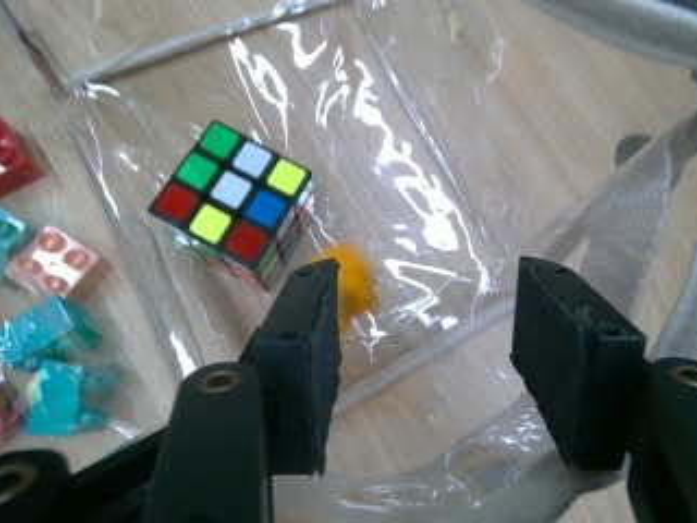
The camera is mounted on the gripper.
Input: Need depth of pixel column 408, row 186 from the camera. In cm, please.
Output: Depth: 29.8 cm.
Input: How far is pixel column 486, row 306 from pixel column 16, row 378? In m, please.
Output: approx 0.254 m
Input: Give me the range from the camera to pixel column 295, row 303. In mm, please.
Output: 86 mm.
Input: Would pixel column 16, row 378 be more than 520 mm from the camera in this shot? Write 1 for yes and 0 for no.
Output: 0
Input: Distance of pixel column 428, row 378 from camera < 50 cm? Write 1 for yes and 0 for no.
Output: 1
